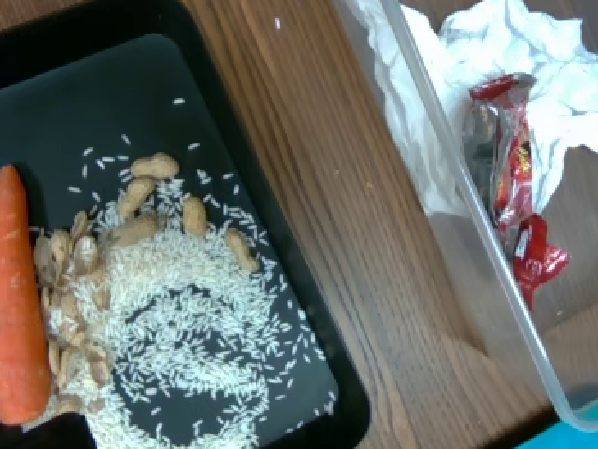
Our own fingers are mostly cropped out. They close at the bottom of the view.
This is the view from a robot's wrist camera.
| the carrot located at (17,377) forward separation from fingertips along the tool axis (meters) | 0.143 |
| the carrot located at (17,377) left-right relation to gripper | left |
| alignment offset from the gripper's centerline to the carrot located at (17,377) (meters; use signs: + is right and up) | -0.169, -0.102 |
